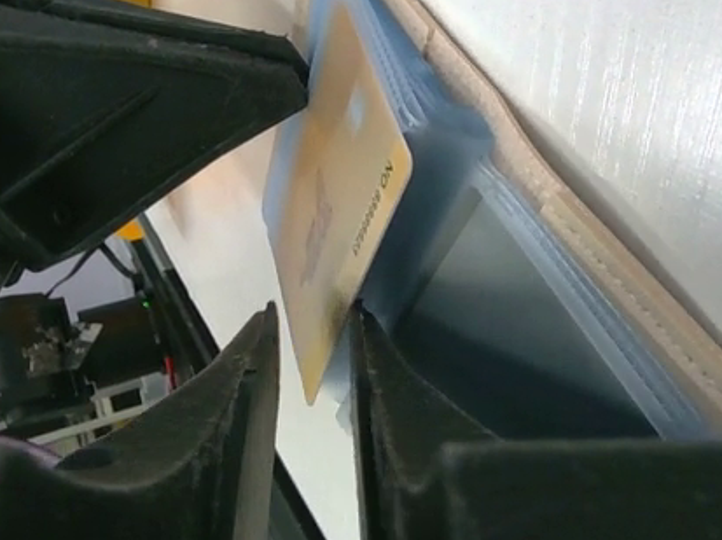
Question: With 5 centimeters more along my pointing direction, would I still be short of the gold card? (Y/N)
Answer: N

